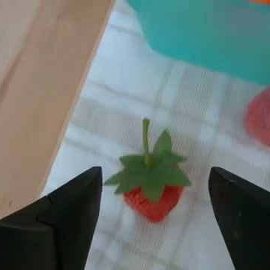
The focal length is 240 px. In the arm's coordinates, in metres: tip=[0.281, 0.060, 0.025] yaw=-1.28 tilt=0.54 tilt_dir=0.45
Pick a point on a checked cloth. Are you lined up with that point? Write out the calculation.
Checked cloth: pixel (113, 97)
Going straight down, the gripper lands at: (154, 180)
Error right in the image ≈ -0.023 m
Error up in the image ≈ 0.051 m
Image right, in the arm's axes = (cos(yaw), sin(yaw)) = (cos(-1.28), sin(-1.28)) = (0.287, -0.958)
Image up, in the arm's axes = (-sin(yaw), cos(yaw)) = (0.958, 0.287)
Move = error right × image right + error up × image up = -0.023 × (0.287, -0.958) + 0.051 × (0.958, 0.287) = (0.042, 0.037) m
Target = tip + move = (0.281, 0.060) + (0.042, 0.037) = (0.323, 0.097) m
Length of the move = √(0.042² + 0.037²) = 0.056 m
Lined up (within 0.02 m)? 0.056 ≥ 0.02, so no
